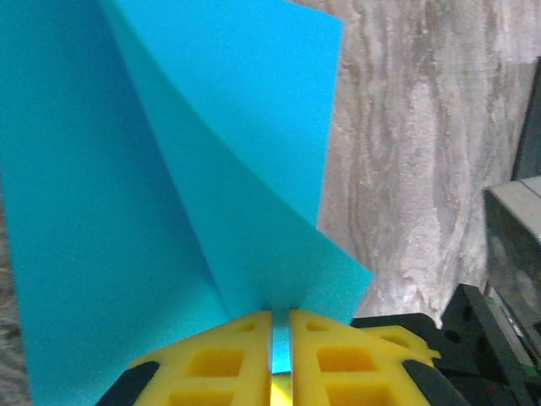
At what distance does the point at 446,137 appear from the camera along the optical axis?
22.8cm

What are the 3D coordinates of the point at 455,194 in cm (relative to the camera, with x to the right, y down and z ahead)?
(14.9, -0.8, 27.2)

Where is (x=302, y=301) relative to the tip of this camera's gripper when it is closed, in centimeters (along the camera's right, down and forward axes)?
(0.7, -0.6, 0.5)

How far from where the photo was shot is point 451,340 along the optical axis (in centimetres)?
13.3

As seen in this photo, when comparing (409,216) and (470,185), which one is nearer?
(409,216)

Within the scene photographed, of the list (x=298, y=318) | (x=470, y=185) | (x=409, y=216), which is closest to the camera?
(x=298, y=318)

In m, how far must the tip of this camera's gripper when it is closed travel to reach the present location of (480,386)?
0.07

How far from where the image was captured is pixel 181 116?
0.07 metres

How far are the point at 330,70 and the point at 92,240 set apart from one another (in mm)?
92

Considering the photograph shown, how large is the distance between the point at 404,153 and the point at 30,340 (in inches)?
7.06

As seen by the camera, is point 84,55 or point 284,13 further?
point 284,13

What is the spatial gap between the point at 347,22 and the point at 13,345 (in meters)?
0.14

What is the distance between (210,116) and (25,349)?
2.54 inches

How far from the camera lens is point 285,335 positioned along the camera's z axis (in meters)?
0.10

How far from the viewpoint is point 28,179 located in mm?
60

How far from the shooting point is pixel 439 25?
0.594 feet

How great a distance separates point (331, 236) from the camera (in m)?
0.15

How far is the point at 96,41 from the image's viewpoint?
0.06 meters

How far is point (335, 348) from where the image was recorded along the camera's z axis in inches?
2.74

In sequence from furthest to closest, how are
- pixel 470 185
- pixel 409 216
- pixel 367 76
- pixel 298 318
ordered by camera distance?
1. pixel 470 185
2. pixel 409 216
3. pixel 367 76
4. pixel 298 318

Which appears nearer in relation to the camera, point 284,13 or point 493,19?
point 284,13

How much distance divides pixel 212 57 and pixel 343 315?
0.293 feet

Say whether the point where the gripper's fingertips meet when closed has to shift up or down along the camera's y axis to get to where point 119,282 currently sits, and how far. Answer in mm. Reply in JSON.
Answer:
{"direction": "up", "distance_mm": 17}

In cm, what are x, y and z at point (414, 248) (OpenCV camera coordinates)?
(9.8, 3.1, 23.0)

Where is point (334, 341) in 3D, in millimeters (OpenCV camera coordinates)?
(13, 29, 71)

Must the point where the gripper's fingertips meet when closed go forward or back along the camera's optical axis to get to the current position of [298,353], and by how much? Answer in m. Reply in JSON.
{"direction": "back", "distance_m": 0.027}
